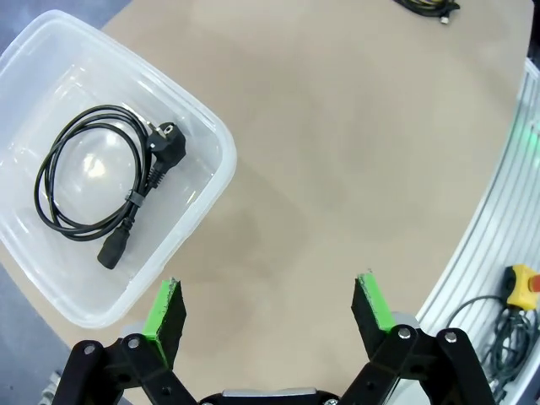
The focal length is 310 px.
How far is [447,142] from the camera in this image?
1.196 ft

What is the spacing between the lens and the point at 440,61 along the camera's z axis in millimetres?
383

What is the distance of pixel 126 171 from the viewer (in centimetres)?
33.1

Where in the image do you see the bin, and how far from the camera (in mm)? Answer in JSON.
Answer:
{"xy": [221, 161], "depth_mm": 245}

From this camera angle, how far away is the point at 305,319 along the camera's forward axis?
32.7cm

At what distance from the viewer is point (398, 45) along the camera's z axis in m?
0.382

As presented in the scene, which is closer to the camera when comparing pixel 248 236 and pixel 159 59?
pixel 248 236

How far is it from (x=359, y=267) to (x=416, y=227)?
9.0cm

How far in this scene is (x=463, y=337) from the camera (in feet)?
0.282

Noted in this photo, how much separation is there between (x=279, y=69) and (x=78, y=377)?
0.379 meters

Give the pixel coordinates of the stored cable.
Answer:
(102, 180)

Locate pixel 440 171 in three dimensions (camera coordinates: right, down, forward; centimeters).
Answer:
(22.6, -4.7, 35.8)

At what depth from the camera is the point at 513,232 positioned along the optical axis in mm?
508

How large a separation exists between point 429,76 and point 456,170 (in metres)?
0.145

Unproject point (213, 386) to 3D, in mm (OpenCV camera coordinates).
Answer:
(-65, 208, 311)

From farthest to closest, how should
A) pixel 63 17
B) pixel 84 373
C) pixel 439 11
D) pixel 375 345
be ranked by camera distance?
1. pixel 439 11
2. pixel 63 17
3. pixel 375 345
4. pixel 84 373

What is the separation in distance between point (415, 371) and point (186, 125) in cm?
26.1

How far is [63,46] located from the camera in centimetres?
29.0
